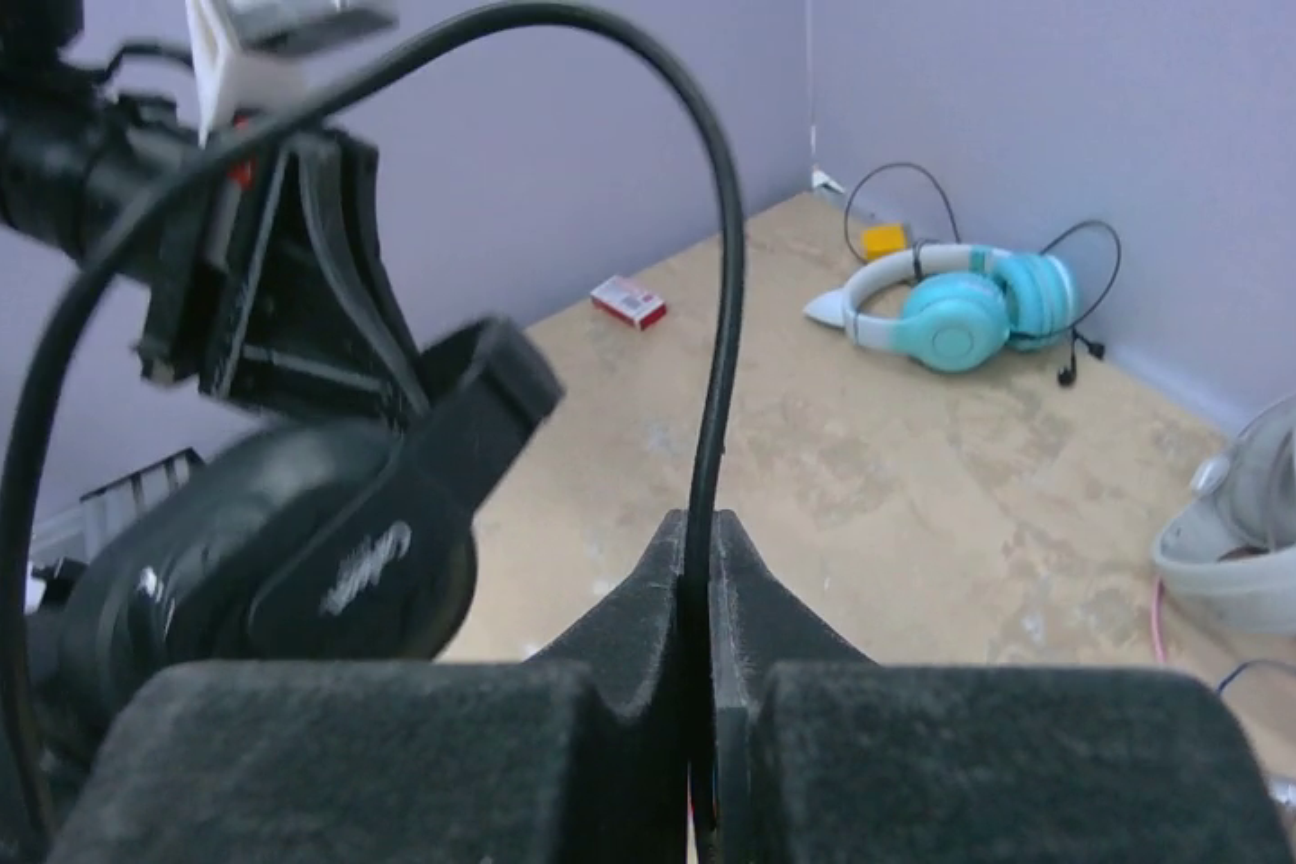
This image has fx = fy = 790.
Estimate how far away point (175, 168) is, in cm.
25.1
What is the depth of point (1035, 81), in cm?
63.1
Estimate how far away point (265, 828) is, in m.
0.030
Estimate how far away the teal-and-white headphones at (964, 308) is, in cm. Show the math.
Real span ≈ 22.9 cm
Edges: (811, 302), (1077, 313)
Apparent span = √((1077 − 811)² + (313 − 302)²) = 266 px
Depth = focal length × real span ÷ apparent span = 790 × 22.9 ÷ 266 = 68.0 cm
